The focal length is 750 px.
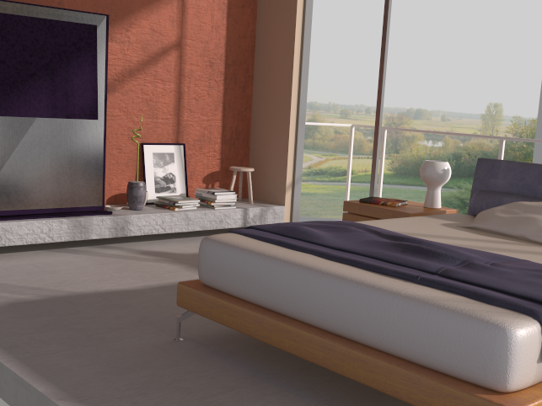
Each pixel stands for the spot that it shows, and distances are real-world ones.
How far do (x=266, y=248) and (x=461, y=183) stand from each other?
21.8 meters

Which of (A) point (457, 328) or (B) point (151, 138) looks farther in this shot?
(B) point (151, 138)

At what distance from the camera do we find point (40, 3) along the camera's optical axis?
603 centimetres

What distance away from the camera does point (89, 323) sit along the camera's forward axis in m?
4.07

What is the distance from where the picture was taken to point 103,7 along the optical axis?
6378 millimetres

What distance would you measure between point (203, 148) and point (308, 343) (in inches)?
171

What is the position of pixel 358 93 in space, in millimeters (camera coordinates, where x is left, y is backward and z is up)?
(-2802, -23914, 3479)

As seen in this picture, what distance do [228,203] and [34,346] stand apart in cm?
334

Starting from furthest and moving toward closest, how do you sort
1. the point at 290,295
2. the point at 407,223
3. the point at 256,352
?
the point at 407,223, the point at 256,352, the point at 290,295

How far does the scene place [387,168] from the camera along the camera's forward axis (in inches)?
954

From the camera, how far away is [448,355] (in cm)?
262

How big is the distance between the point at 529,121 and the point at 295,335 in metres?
22.8

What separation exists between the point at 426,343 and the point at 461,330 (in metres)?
0.16

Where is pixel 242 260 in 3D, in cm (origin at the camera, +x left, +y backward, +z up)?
(13, -350, -27)

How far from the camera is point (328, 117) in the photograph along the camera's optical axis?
24.0m

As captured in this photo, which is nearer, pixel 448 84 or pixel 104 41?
pixel 104 41

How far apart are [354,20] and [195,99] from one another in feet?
57.4

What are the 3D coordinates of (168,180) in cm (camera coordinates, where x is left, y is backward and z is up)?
(95, -694, 20)

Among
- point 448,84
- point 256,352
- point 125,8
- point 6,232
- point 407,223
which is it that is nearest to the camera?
point 256,352

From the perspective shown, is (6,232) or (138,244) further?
(138,244)

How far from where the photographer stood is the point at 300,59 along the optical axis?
23.3 ft

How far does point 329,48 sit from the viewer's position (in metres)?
23.7

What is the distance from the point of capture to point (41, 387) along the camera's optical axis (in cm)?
316
